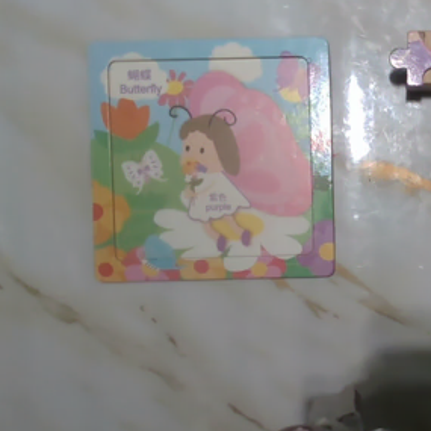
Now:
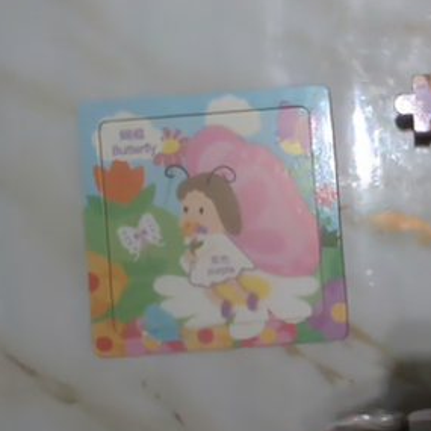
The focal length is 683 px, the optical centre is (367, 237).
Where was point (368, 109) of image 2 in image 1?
[364, 63]
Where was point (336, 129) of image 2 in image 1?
[333, 80]
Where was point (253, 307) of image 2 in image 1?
[247, 243]
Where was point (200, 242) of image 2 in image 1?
[199, 180]
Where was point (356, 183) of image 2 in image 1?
[349, 133]
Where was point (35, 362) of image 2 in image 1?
[39, 284]
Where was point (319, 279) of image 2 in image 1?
[310, 219]
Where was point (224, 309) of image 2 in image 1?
[220, 243]
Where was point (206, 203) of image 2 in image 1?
[207, 143]
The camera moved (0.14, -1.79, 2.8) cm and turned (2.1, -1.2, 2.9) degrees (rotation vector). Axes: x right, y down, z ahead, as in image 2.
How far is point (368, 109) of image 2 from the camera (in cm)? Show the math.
Match in image 1: (364, 63)
Lens distortion: small
Corrected for the turn = (364, 63) rotated by (-2.1, 1.2, -2.9) degrees = (370, 89)
Parallax in y = 89 − 109 = -20 px
Pixels from centre = 89 − 237 = -148 px
Depth = (focal length × move down − pixels from centre × move ahead) / parallax = (683 × (-1.79) − (-148) × 2.8) / (-20) = (-1222.57 − (-414.4)) / (-20) = -808.17 / (-20) = 40.4 cm
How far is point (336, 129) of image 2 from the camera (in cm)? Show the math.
Match in image 1: (333, 80)
Lens distortion: small
Corrected for the turn = (333, 80) rotated by (-2.1, 1.2, -2.9) degrees = (340, 108)
Parallax in y = 108 − 129 = -21 px
Pixels from centre = 108 − 237 = -129 px
Depth = (focal length × move down − pixels from centre × move ahead) / parallax = (683 × (-1.79) − (-129) × 2.8) / (-21) = (-1222.57 − (-361.2)) / (-21) = -861.37 / (-21) = 41.0 cm
